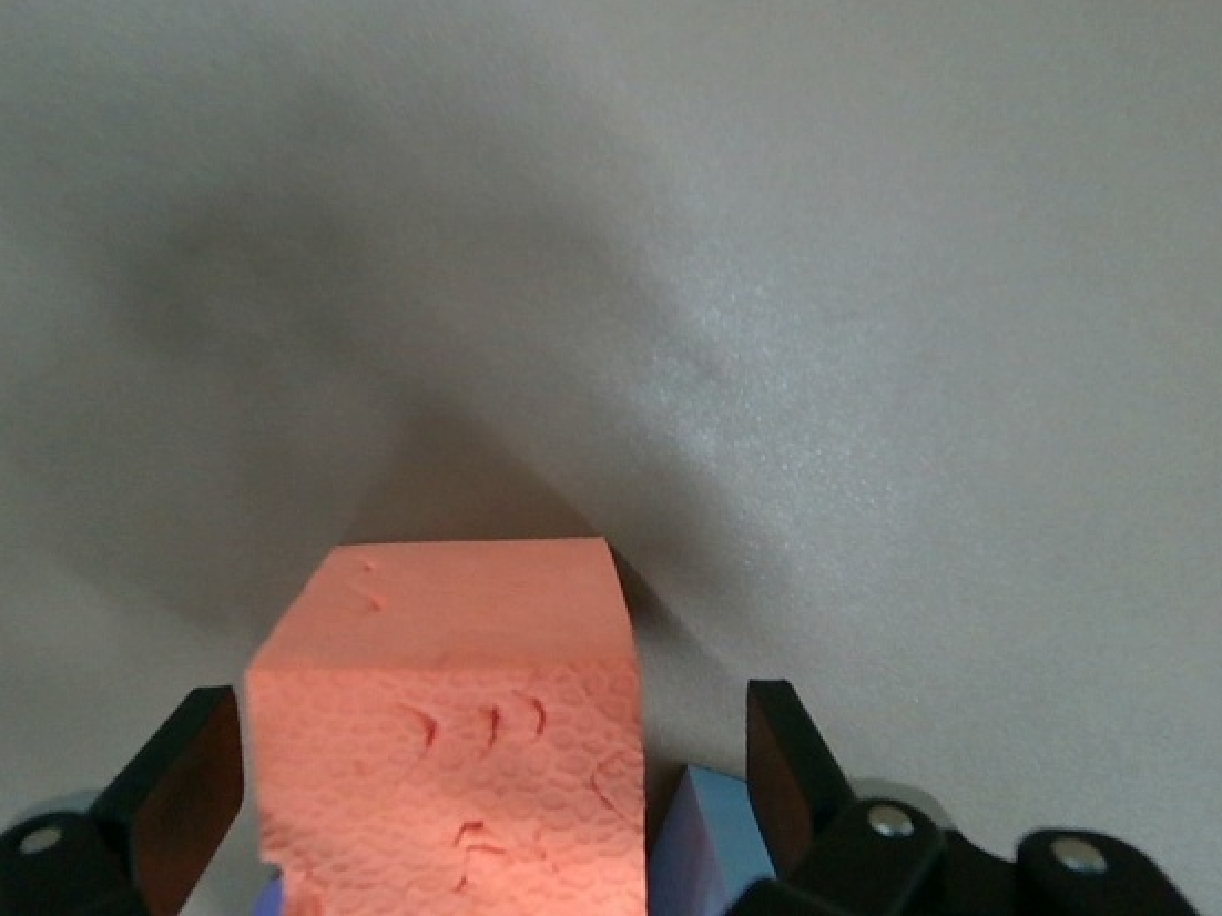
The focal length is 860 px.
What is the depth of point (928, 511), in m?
0.183
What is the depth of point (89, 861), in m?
0.099
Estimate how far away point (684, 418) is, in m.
0.179
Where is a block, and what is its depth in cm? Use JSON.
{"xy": [444, 688], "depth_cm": 12.2}
